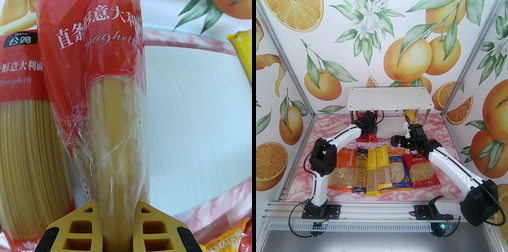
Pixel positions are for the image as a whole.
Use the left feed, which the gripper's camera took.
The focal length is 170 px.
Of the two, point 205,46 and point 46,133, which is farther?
point 205,46

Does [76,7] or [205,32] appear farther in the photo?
[205,32]

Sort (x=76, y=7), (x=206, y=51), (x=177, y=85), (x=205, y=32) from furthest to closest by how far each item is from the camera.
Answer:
1. (x=205, y=32)
2. (x=206, y=51)
3. (x=177, y=85)
4. (x=76, y=7)

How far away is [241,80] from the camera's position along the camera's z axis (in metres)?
0.21

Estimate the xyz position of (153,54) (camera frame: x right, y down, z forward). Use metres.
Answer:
(0.035, -0.086, 0.187)

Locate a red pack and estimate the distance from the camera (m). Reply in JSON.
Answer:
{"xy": [102, 103], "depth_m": 0.058}

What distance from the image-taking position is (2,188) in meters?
0.09

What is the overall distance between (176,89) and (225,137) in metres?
0.09

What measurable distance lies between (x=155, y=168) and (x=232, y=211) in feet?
0.73

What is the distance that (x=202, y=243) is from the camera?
0.20 m

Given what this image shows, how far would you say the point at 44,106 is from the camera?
0.401 feet

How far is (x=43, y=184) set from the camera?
0.11 m

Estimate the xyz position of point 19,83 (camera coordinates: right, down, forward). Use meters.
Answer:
(-0.092, -0.037, 0.118)

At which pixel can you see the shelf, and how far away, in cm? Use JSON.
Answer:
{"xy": [197, 110], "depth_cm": 17.9}

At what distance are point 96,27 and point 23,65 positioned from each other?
0.10 meters

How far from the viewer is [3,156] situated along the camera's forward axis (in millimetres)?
100

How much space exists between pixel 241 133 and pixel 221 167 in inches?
2.51

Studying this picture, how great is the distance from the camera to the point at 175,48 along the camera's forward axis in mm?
197

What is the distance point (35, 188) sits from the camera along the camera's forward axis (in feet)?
0.34
